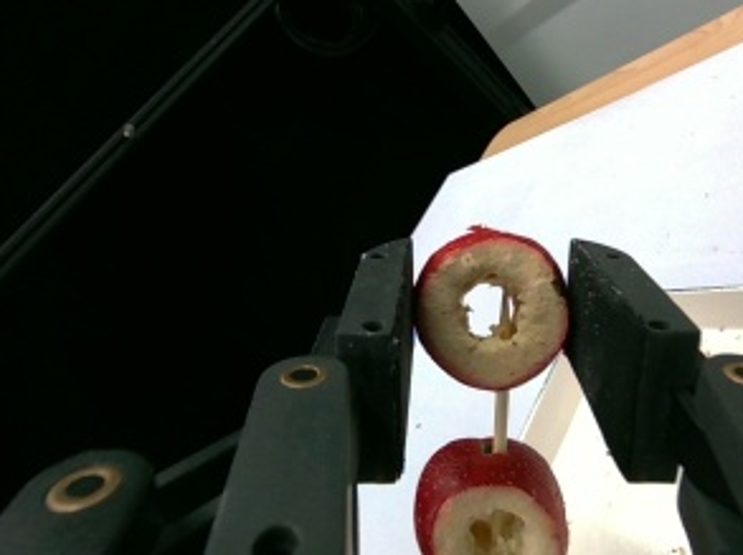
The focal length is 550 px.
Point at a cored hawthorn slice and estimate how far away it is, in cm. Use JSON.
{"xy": [493, 257], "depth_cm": 8.7}
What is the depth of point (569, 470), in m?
0.23
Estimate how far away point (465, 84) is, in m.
1.44
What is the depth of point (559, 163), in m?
0.44
